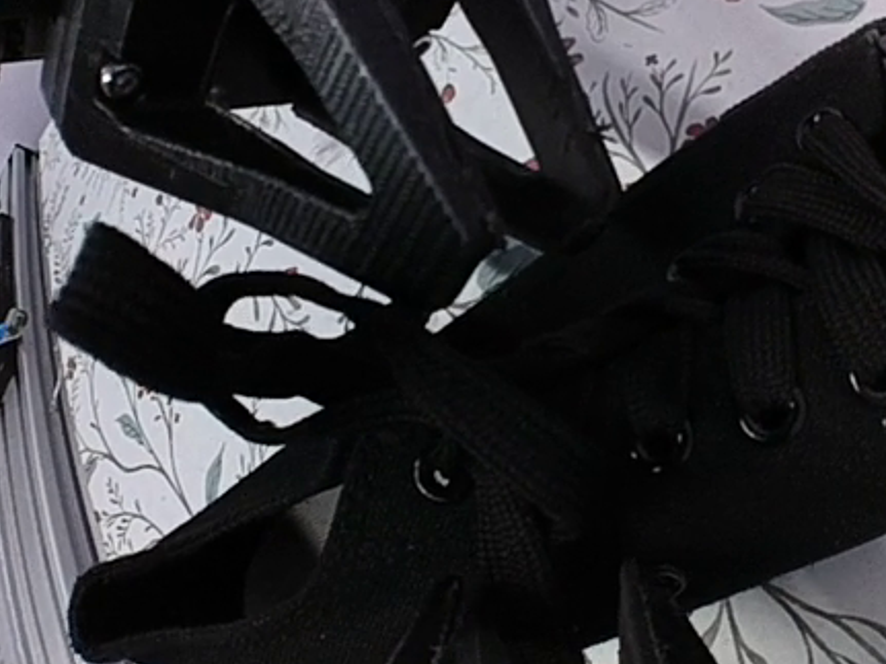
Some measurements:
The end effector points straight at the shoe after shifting 4.5 centimeters right and 4.5 centimeters up.
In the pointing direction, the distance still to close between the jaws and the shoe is 1.3 centimeters.
